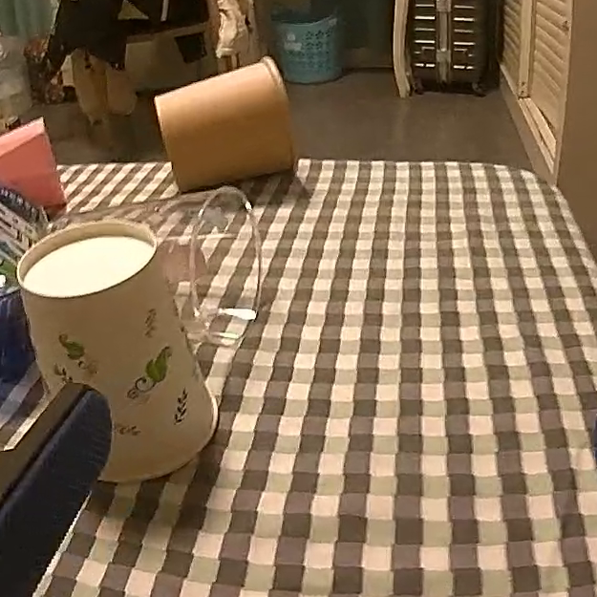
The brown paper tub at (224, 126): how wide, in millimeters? 87 millimeters or so.
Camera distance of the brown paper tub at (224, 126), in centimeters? The depth is 38.7 centimeters.
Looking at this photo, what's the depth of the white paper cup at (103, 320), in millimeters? The white paper cup at (103, 320) sits about 176 millimeters away.
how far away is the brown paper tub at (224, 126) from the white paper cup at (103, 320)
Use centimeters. They're about 23.2 centimeters apart.
